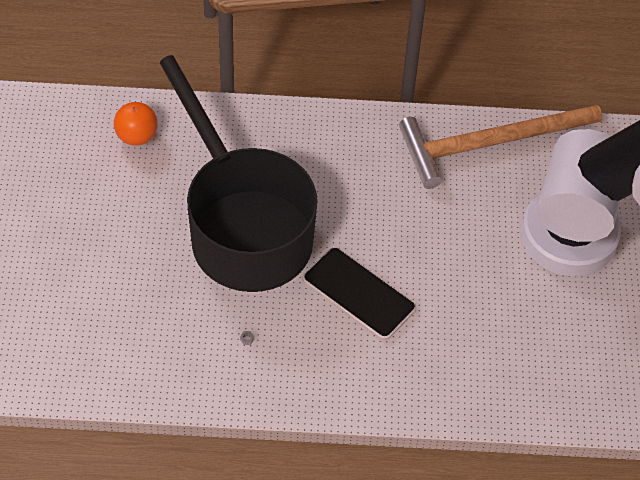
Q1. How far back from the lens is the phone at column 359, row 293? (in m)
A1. The depth is 2.07 m.

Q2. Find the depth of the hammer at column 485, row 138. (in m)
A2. The camera is 2.20 m from the hammer at column 485, row 138.

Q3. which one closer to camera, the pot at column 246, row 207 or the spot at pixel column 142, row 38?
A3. The pot at column 246, row 207 is closest.

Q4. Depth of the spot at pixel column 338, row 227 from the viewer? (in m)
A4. I'd estimate 2.14 m.

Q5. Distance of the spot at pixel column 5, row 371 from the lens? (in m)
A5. Maybe 1.99 m.

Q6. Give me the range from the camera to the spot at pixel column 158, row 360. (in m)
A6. Looks like 2.01 m.

